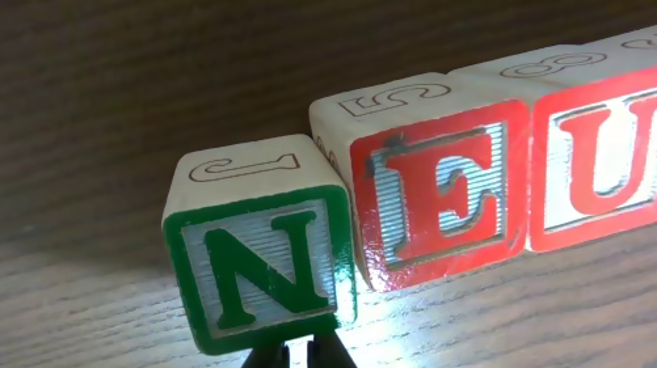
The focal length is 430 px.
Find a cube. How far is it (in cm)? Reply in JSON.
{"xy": [256, 224], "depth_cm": 6.3}
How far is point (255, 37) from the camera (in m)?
0.083
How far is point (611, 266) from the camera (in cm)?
12.4
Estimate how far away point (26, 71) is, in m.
0.079
